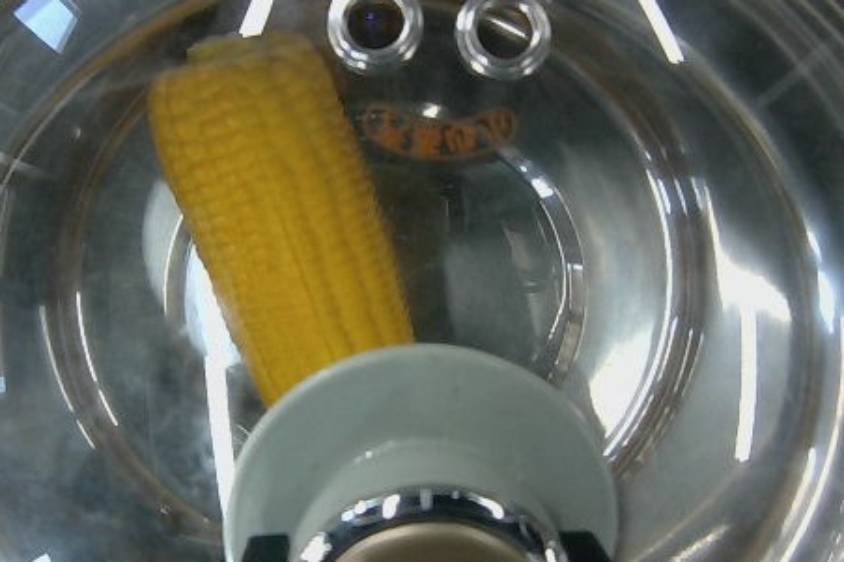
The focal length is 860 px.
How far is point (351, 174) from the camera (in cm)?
22.5
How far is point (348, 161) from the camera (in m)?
0.22
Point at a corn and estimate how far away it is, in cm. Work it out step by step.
Position in the image: (277, 243)
Edges: (195, 242), (366, 170)
Apparent size = sqrt((366 - 195)**2 + (242 - 170)**2) = 186 px
True size ~ 4.9 cm
Distance = focal length * true size / apparent size = 860 * 4.9 / 186 = 22.7 cm
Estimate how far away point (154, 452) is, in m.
0.28
